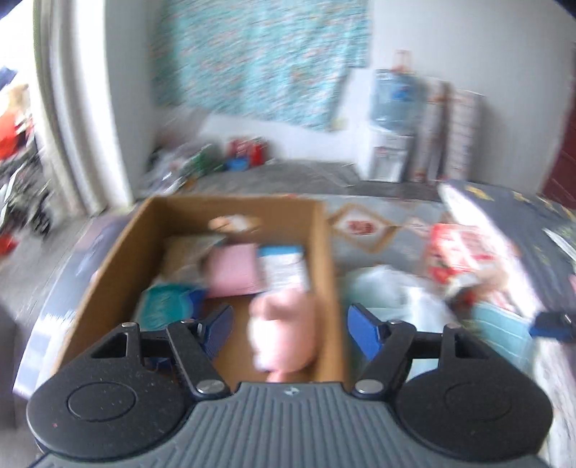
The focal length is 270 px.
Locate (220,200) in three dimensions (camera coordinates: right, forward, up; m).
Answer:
(-0.114, 0.420, 0.074)

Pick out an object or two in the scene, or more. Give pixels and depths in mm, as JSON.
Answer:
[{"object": "pink plush", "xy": [284, 334], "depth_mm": 263}, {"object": "white-and-blue packet", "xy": [284, 268], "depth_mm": 422}, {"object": "bag", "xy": [388, 288], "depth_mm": 300}, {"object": "folded pink cloth", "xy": [234, 270], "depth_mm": 395}, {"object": "open cardboard box", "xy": [326, 252], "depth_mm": 329}, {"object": "teal pouch", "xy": [165, 306], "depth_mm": 322}]

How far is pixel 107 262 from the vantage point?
282 mm

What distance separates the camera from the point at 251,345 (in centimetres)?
32.9

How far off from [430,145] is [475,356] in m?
1.97

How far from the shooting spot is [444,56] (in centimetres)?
129.8

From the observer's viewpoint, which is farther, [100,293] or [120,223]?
[120,223]

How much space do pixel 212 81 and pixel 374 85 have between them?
3.409 feet

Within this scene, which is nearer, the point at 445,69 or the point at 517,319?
the point at 517,319

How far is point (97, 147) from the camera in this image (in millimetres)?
1128

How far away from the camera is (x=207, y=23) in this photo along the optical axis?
1184 mm

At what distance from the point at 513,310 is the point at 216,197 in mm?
589

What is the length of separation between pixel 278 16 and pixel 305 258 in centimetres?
160.8

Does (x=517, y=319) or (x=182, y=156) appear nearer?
(x=517, y=319)

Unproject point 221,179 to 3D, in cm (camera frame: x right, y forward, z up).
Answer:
(-44.5, 165.9, 43.2)

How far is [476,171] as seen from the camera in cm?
187.9

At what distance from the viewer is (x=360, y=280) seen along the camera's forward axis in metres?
0.31

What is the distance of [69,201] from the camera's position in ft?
3.91
